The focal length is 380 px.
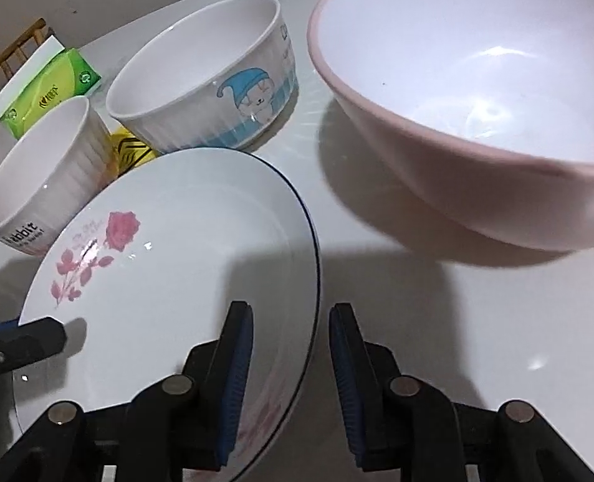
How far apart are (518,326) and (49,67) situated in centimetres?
50.8

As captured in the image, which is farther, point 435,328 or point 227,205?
point 227,205

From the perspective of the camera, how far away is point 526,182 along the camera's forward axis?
0.200 ft

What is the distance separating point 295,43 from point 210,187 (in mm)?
157

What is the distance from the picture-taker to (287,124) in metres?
0.216

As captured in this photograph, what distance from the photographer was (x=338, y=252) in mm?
160

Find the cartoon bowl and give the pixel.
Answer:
[209,73]

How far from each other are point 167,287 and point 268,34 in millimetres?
130

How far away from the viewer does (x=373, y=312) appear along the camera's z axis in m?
0.140

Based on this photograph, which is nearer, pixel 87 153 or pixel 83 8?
pixel 87 153

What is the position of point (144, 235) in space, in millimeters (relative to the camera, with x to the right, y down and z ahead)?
(-83, -2, 197)

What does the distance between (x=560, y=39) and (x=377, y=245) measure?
137 mm

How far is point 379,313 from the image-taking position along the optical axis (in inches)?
5.48

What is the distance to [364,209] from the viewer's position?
165mm

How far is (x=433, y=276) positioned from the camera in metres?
0.138

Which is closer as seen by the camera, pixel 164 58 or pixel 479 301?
pixel 479 301

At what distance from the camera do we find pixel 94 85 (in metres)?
0.408

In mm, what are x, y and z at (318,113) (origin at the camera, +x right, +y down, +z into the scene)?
(13, -73, 211)

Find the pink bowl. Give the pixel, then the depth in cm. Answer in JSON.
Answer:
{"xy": [533, 92], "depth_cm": 15.8}
